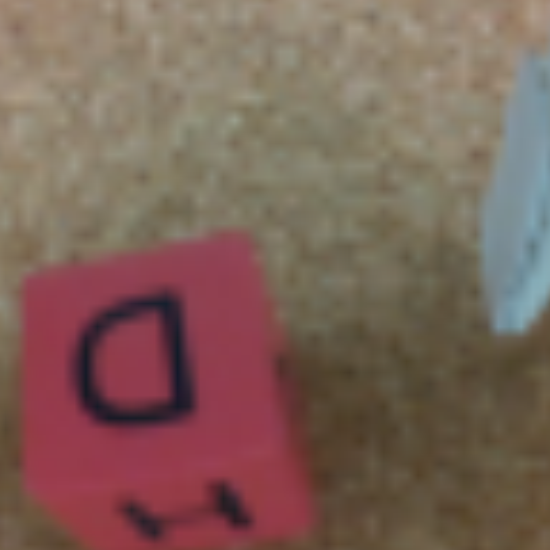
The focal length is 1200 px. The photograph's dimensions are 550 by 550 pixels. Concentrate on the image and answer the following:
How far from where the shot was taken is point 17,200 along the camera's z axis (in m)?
0.22

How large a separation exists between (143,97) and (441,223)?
0.06 metres

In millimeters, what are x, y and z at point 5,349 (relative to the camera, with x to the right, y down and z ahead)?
(-46, 13, 205)

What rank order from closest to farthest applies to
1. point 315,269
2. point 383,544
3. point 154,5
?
point 383,544 → point 315,269 → point 154,5

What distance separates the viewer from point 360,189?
0.688 ft

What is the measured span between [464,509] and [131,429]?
55 millimetres

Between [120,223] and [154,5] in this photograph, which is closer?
[120,223]

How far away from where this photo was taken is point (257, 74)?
225mm

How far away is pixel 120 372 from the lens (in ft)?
0.53

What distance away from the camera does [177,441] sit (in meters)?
0.15

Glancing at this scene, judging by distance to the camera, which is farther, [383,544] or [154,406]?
[383,544]

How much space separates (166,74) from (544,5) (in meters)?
0.07

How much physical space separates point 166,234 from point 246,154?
21 millimetres

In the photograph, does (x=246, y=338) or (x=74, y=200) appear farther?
(x=74, y=200)

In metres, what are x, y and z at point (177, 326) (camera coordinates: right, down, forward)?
(-0.013, 0.007, 0.162)

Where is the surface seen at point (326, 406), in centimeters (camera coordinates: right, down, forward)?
(0.8, 2.1, 19.1)

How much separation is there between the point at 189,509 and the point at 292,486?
1.5 centimetres

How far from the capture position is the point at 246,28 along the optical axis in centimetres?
23.1

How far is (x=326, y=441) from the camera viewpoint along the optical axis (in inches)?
7.43

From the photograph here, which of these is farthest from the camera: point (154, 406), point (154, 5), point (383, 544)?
point (154, 5)

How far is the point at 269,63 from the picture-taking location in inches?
8.89

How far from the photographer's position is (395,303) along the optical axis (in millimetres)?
198
